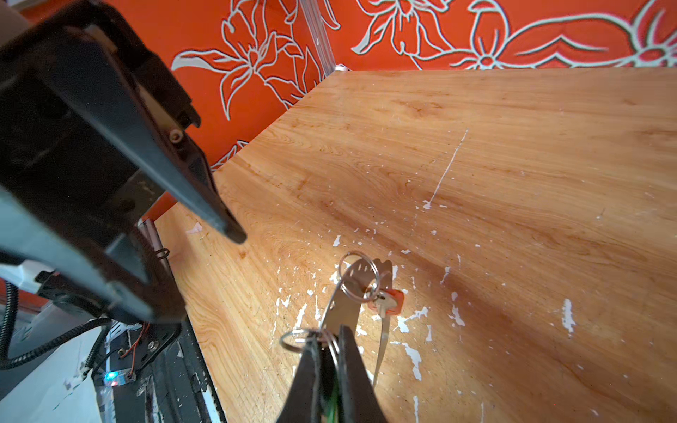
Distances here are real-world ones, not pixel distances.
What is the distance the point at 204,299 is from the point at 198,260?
9.1 centimetres

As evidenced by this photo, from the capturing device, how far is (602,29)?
386 mm

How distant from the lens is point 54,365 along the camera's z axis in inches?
16.12

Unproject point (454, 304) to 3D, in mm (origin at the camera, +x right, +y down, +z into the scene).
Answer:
(131, 97, 252)

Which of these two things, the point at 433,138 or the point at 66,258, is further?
the point at 433,138

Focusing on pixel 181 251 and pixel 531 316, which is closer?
pixel 531 316

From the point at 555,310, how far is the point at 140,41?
0.35 meters

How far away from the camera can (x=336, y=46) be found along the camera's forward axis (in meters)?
0.79

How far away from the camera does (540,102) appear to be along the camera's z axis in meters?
0.39

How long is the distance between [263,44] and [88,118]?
776mm

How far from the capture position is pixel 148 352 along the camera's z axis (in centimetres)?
35.0

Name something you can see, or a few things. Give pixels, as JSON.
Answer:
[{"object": "orange key", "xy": [388, 302]}, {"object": "key ring", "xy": [374, 283]}]

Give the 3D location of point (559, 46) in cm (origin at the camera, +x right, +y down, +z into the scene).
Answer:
(41.8, -27.3, 43.3)

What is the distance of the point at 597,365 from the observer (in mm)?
189

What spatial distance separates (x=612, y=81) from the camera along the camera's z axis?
364 millimetres

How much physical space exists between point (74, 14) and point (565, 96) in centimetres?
56.4

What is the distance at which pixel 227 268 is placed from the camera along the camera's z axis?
0.41 metres

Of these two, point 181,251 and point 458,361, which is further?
point 181,251
